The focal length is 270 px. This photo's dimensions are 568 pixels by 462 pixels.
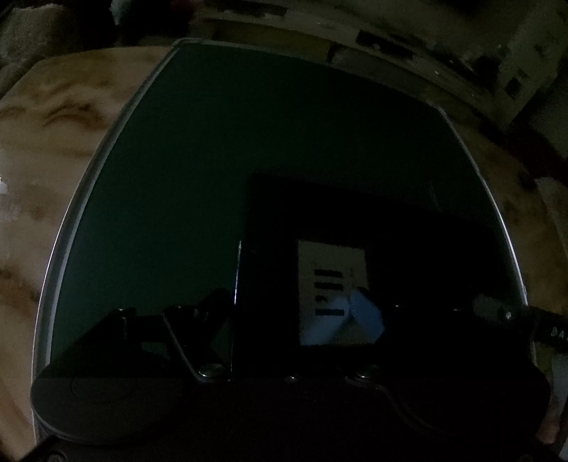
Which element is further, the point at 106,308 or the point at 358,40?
the point at 358,40

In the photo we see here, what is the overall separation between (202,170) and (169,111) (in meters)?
0.100

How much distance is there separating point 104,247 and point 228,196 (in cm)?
11.1

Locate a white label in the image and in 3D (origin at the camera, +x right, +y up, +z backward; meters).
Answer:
(332, 291), at (0.024, -0.035, -0.147)

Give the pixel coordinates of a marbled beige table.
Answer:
[46, 117]

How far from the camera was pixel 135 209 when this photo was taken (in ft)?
0.616

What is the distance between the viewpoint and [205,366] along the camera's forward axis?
0.062 meters

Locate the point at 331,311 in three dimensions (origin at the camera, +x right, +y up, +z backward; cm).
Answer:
(2.2, -4.3, -13.4)

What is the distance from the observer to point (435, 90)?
153.0 centimetres

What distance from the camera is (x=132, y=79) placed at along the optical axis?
0.944 ft

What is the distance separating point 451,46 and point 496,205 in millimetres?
1956

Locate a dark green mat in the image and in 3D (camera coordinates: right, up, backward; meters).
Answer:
(185, 177), at (-0.091, 0.045, -0.215)

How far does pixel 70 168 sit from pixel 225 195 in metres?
0.176

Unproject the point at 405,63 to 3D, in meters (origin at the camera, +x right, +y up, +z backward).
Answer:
(0.787, 1.121, -1.410)

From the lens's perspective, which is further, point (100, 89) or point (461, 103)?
point (461, 103)

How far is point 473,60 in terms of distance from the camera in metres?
1.449

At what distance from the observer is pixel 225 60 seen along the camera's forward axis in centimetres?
33.4

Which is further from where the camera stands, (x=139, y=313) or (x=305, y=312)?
(x=139, y=313)

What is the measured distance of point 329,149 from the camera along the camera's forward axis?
0.284m

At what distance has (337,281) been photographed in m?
0.152
